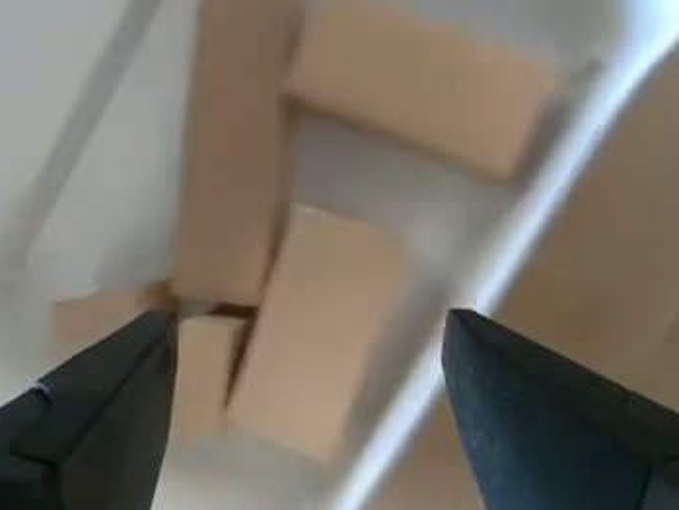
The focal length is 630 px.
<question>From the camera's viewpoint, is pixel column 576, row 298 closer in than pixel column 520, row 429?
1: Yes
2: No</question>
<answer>2</answer>
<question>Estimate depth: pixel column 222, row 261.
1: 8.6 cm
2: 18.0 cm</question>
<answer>2</answer>
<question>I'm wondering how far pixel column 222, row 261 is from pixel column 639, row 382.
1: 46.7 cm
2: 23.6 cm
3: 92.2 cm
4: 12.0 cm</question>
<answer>4</answer>
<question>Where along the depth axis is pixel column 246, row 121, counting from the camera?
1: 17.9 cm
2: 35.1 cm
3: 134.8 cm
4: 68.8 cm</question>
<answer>1</answer>
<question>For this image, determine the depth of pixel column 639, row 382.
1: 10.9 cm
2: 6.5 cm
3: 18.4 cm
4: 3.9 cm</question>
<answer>3</answer>
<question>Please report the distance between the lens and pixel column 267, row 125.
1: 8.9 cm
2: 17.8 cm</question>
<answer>2</answer>
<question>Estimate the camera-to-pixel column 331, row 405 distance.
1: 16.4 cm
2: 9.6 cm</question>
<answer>1</answer>
